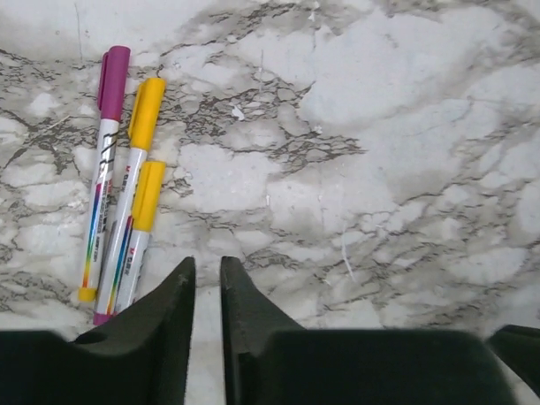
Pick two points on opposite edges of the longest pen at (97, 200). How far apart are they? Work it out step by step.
Physical size ~ 14.0 cm
Edges: (85, 300), (117, 46)
Size in the image = sqrt((117 - 85)**2 + (300 - 46)**2) = 256 px
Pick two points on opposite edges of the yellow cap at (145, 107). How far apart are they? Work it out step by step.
Physical size ~ 4.0 cm
Edges: (136, 147), (153, 78)
Size in the image = sqrt((153 - 136)**2 + (147 - 78)**2) = 71 px
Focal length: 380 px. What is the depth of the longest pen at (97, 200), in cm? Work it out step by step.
Depth = focal length * physical size / size in the image = 380 * 14.0 / 256 = 20.8 cm
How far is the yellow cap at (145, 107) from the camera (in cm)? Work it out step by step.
Depth = focal length * physical size / size in the image = 380 * 4.0 / 71 = 21.4 cm
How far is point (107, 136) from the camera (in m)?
0.209
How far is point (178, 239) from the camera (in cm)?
22.7
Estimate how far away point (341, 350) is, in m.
0.033
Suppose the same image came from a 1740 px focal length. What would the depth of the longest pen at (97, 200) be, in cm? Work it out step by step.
Depth = focal length * physical size / size in the image = 1740 * 14.0 / 256 = 95.2 cm
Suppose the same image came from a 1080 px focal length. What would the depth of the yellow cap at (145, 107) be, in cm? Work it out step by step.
Depth = focal length * physical size / size in the image = 1080 * 4.0 / 71 = 60.8 cm
